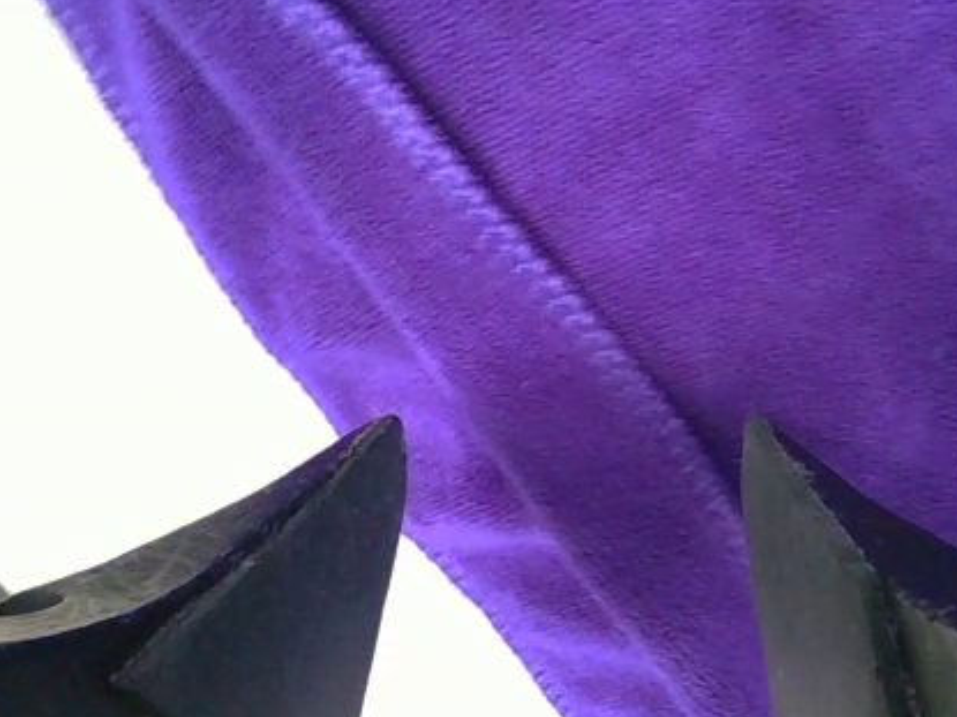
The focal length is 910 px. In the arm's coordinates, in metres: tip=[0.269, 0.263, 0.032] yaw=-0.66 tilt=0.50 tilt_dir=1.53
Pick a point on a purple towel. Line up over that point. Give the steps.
Purple towel: pixel (596, 123)
Going straight down, the gripper lands at: (583, 417)
Gap right in the image ≈ 0.002 m
Gap up in the image ≈ 0.050 m
Image right, in the arm's axes = (cos(yaw), sin(yaw)) = (cos(-0.66), sin(-0.66)) = (0.790, -0.613)
Image up, in the arm's axes = (-sin(yaw), cos(yaw)) = (0.613, 0.790)
Move = gap right × image right + gap up × image up = 0.002 × (0.790, -0.613) + 0.050 × (0.613, 0.790) = (0.032, 0.038) m
Target = tip + move = (0.269, 0.263) + (0.032, 0.038) = (0.301, 0.301) m
Distance to move = √(0.032² + 0.038²) = 0.050 m
Lined up before the move (within 0.02 m)? 0.050 ≥ 0.02, so no
